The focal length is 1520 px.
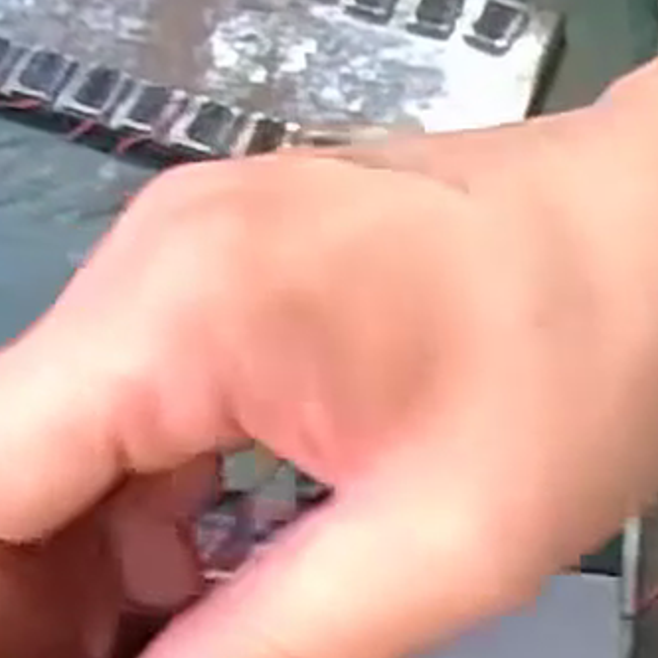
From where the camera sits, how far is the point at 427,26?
1.357ft

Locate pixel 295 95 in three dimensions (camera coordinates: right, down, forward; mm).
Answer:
(-9, -62, 403)

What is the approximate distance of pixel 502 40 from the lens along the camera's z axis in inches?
16.18

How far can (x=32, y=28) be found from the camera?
412mm

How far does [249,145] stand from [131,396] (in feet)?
0.739

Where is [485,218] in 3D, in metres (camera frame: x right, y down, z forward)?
(0.019, -0.014, 0.189)

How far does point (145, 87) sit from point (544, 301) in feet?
0.771

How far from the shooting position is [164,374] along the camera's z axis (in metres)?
0.179

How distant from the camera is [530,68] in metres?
0.410

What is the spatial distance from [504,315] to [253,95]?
0.227 metres

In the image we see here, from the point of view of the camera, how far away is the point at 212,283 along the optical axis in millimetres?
180

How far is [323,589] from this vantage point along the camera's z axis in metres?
0.195

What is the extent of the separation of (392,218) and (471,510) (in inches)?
1.45

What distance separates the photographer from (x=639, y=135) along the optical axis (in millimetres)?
204

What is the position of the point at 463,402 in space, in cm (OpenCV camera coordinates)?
(1.6, 0.9, 18.7)

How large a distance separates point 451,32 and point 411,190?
233 mm

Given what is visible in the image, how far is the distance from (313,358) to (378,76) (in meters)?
0.236

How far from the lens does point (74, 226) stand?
39.9 cm
